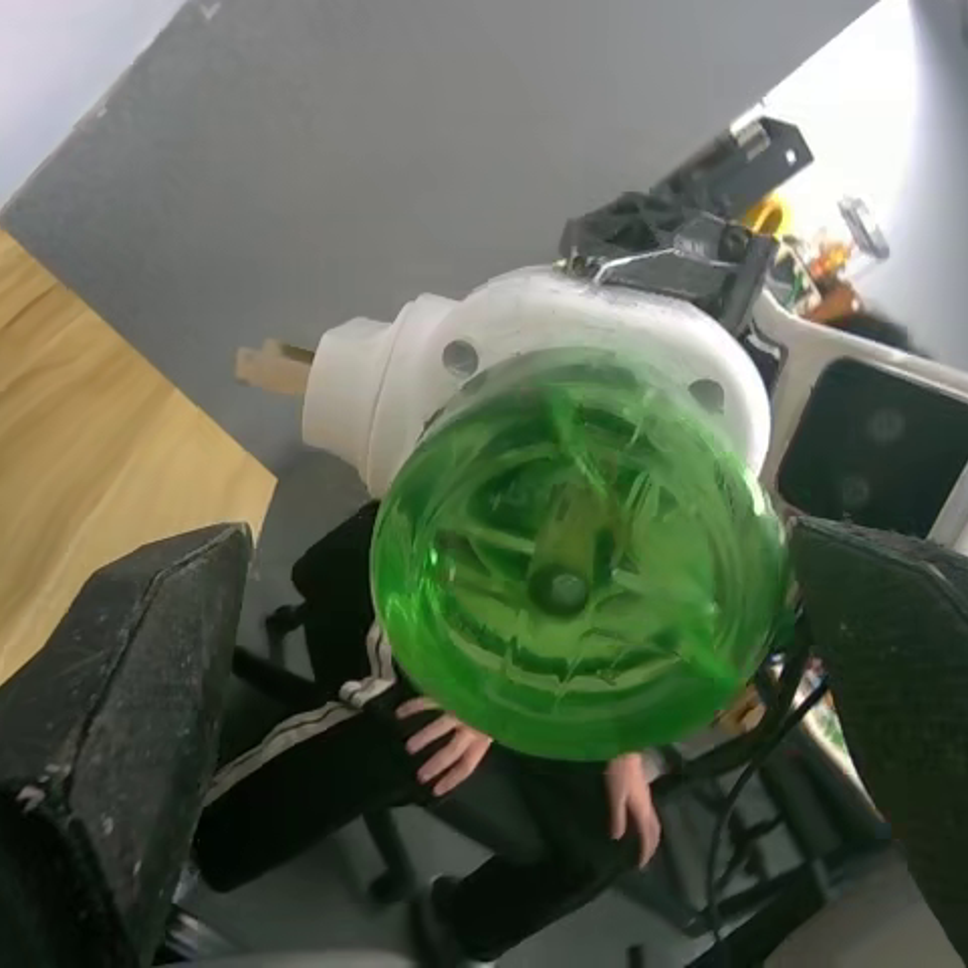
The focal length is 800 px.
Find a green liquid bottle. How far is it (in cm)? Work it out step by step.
Pixel: (579, 559)
Endpoints: (433, 422), (720, 709)
Span in pixels = √((720 − 433)² + (709 − 422)²) = 406 px
Physical span ≈ 5.0 cm
Distance from the camera = focal length × physical span ÷ span in pixels = 800 × 5.0 ÷ 406 = 9.9 cm
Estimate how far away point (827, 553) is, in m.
0.09
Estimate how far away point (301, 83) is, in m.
0.66
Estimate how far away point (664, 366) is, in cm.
12.1
